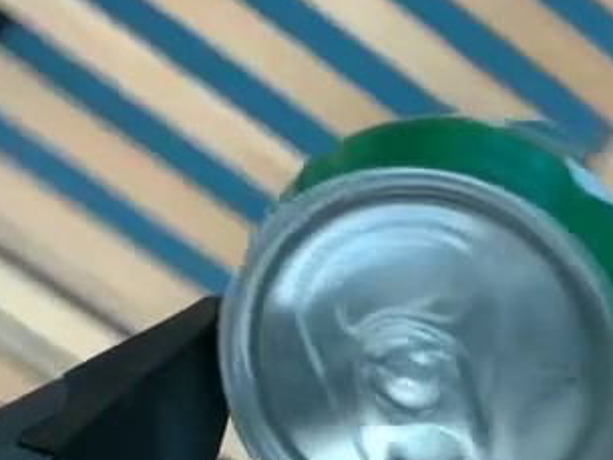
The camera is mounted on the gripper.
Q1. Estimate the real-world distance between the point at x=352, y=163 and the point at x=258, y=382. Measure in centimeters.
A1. ~3.2 cm

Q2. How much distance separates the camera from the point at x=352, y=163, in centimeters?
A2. About 8.7 cm.

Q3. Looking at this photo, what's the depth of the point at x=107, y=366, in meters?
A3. Somewhere near 0.083 m.

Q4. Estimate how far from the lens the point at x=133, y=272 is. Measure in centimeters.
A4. Its depth is about 20.8 cm.

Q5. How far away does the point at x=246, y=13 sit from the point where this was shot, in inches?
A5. 7.7 in from the camera.

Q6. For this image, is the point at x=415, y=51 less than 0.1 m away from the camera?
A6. nope

